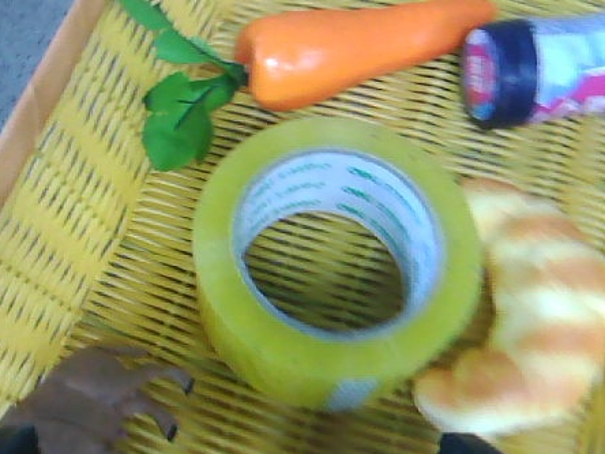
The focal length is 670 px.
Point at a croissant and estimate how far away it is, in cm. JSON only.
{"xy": [530, 319], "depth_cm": 26.2}
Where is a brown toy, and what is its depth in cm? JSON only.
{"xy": [89, 438], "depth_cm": 24.2}
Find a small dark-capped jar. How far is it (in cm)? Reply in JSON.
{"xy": [564, 62], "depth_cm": 29.8}
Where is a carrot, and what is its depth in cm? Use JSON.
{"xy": [346, 47], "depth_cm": 31.0}
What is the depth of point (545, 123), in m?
0.334
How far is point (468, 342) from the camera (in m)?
0.291
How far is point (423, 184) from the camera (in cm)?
27.1
